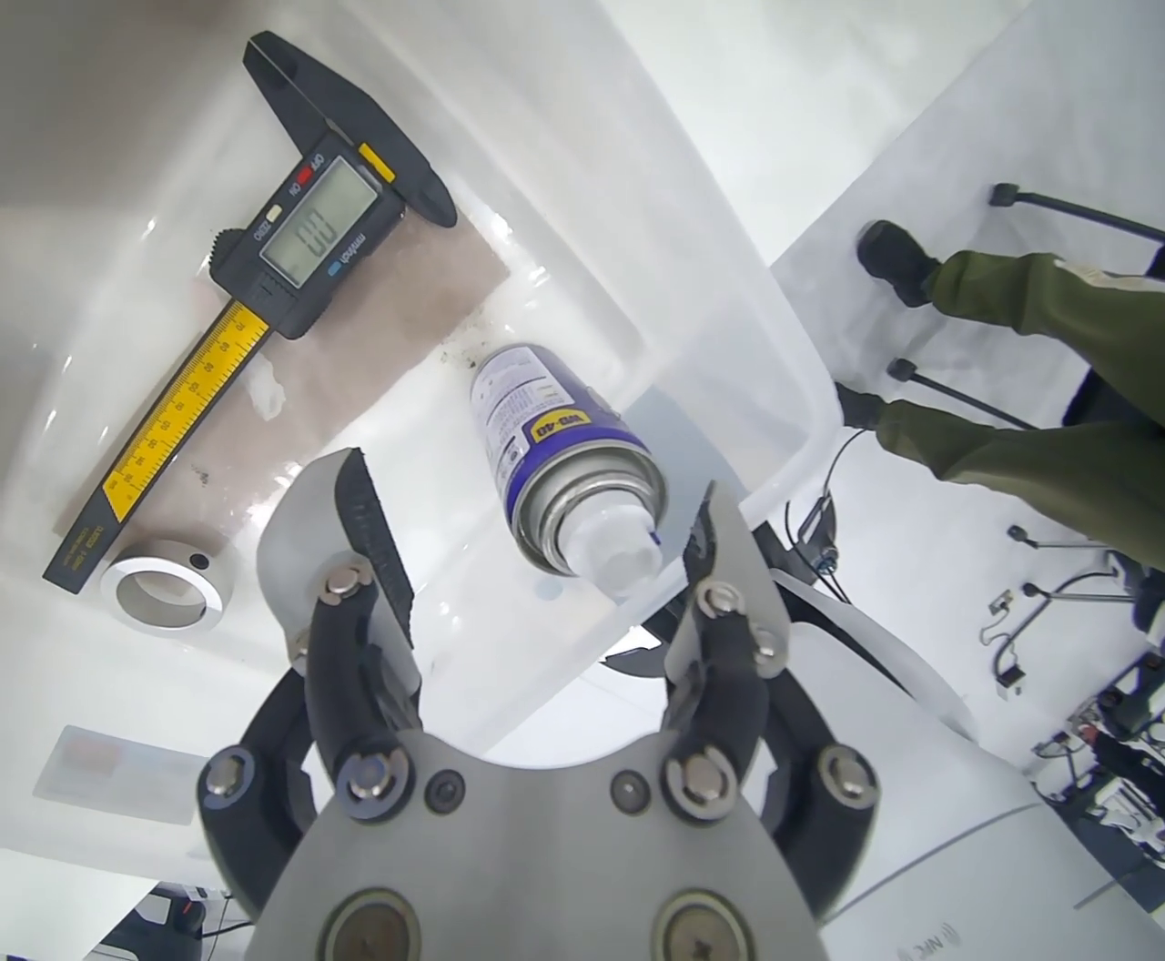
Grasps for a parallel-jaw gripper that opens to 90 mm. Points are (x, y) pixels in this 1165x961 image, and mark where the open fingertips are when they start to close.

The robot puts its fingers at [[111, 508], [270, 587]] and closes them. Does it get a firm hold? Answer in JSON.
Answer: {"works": false, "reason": "slips"}

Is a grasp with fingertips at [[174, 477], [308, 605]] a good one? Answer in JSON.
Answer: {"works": false, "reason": "misses"}

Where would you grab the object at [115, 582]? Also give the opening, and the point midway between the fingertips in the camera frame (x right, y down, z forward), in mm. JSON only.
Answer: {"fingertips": [[91, 545], [250, 612]], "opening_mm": 72, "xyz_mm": [-175, 44, 193]}

